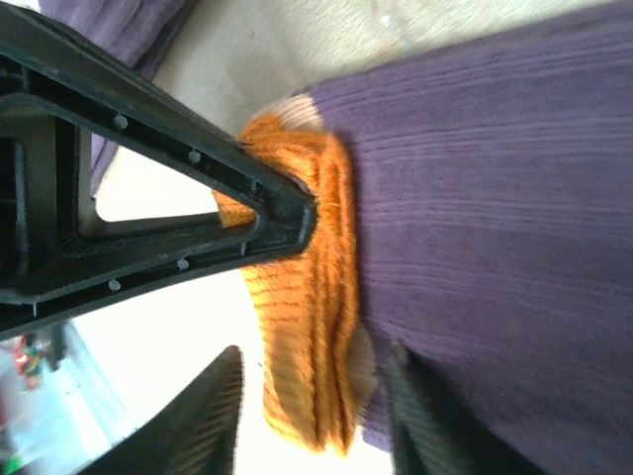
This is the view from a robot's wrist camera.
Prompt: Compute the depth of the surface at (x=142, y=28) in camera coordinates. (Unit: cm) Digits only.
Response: 13.2

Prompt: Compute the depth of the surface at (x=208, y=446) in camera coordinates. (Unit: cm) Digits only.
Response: 7.3

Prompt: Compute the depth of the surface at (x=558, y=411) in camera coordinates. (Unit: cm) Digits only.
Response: 7.7

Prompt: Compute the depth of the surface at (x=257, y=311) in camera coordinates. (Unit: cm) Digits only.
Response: 11.1

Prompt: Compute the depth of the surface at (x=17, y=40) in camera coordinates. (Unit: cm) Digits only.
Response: 6.3

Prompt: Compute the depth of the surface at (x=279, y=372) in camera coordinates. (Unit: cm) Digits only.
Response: 10.4

